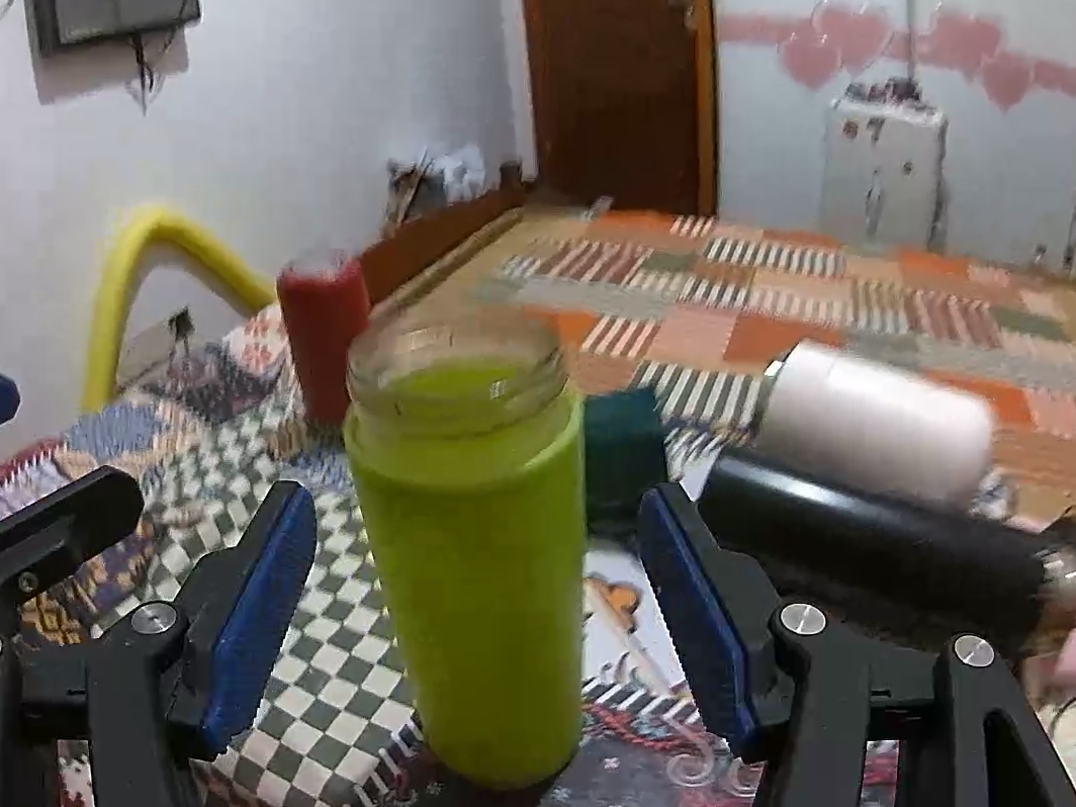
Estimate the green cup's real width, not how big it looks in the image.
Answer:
5.6 cm.
